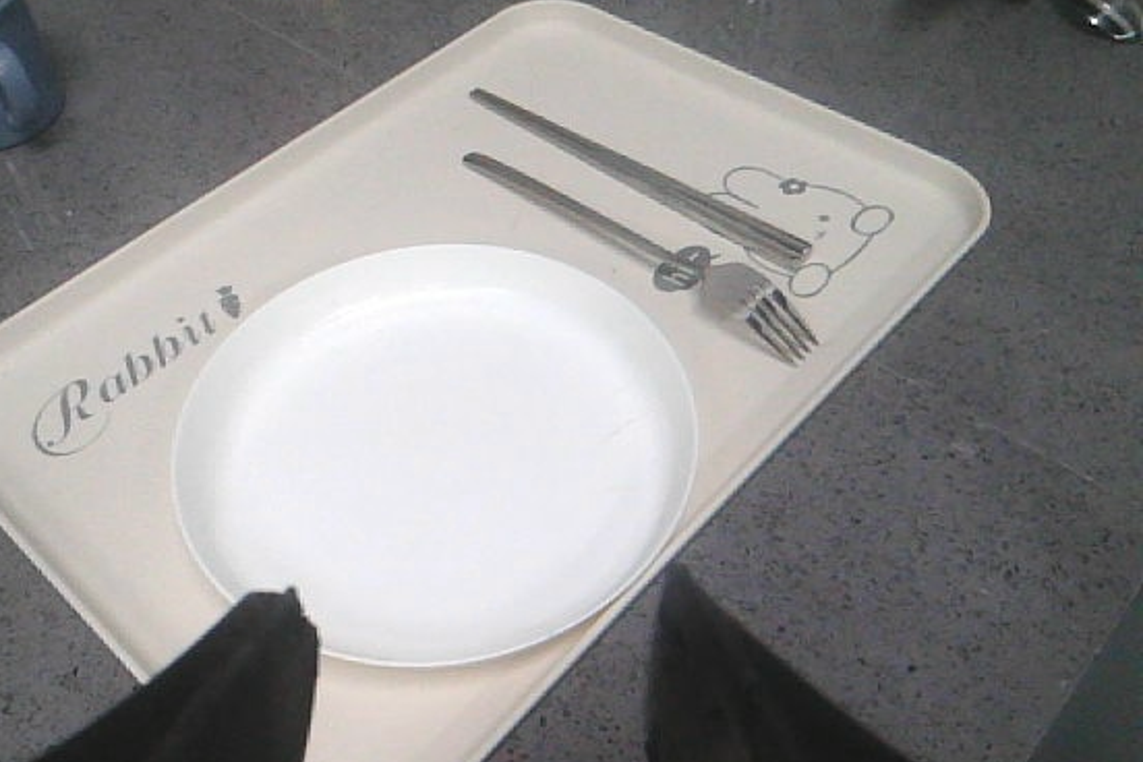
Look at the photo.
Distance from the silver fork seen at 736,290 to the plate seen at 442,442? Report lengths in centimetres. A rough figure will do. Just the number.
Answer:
14
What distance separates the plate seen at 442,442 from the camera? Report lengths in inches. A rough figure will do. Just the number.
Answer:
15
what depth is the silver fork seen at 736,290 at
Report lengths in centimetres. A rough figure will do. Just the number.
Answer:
41
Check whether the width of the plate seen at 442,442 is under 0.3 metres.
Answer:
yes
